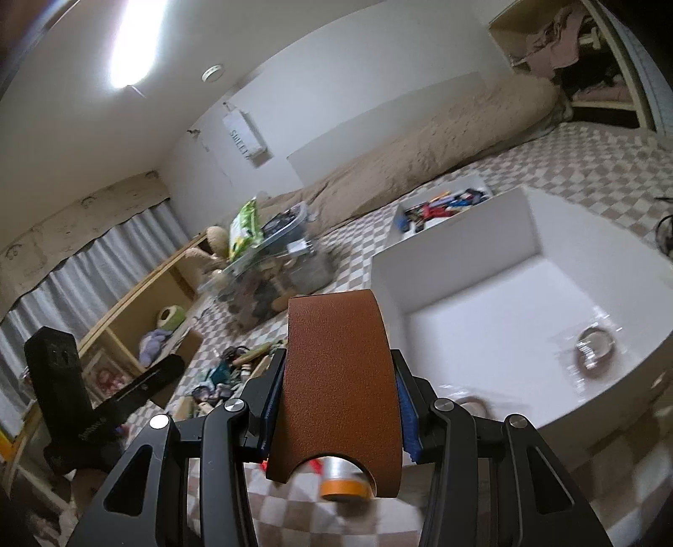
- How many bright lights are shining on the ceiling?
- Just one
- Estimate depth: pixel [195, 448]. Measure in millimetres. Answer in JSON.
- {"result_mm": 62}
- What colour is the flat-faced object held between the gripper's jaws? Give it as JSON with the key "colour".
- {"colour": "brown"}
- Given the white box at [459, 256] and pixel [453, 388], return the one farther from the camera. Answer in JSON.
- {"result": "white box at [459, 256]"}
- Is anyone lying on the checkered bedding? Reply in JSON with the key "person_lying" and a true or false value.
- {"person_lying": false}
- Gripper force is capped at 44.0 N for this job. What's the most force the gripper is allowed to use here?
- 44.0 N
